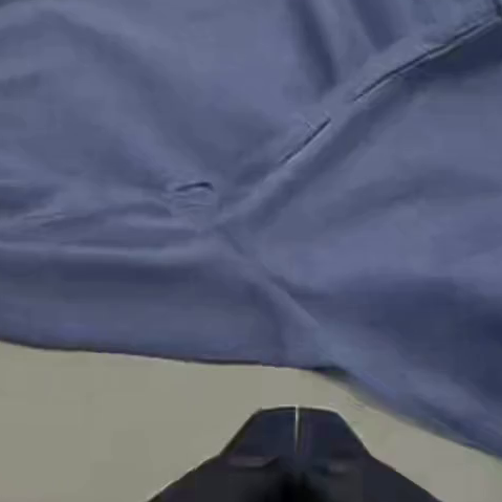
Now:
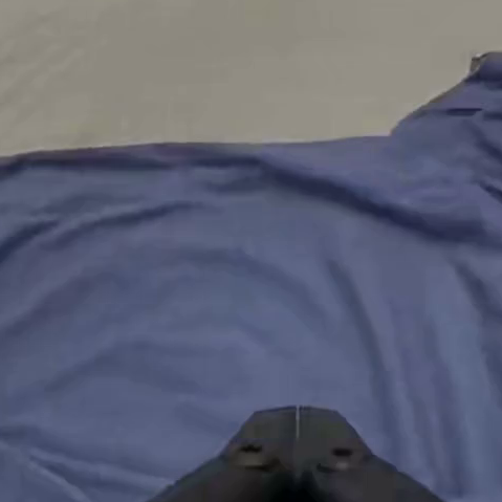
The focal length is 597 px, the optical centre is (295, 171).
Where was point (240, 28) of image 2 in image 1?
out of view
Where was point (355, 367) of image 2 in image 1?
out of view
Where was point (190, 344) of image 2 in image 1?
out of view
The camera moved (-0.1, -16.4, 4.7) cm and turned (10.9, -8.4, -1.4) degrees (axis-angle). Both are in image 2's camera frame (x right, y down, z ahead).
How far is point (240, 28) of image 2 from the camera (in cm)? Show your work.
In image 1: out of view, so can't triangulate
Depth ≈ 55.7 cm
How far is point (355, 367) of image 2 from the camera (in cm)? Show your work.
In image 1: out of view, so can't triangulate
Depth ≈ 30.4 cm
